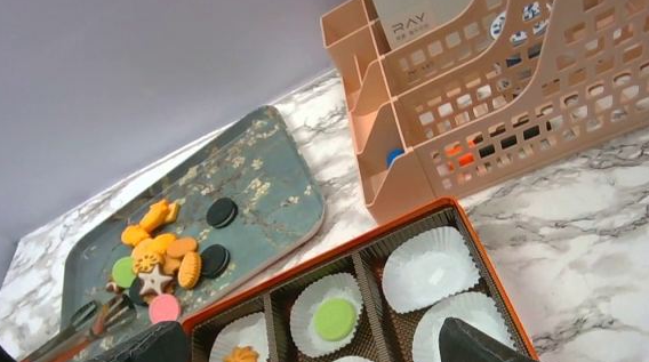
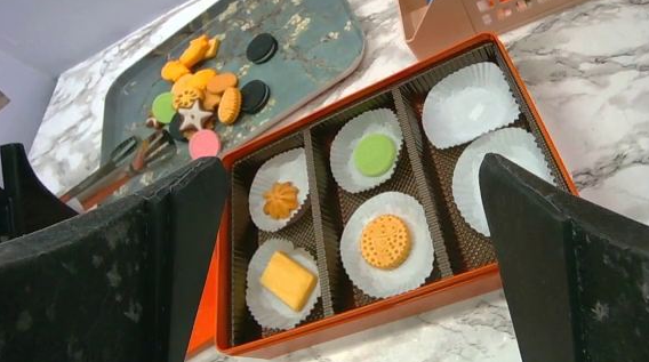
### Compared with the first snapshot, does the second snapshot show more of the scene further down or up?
Down

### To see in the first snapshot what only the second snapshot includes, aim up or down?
Down

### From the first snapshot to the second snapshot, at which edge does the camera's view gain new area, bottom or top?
Bottom

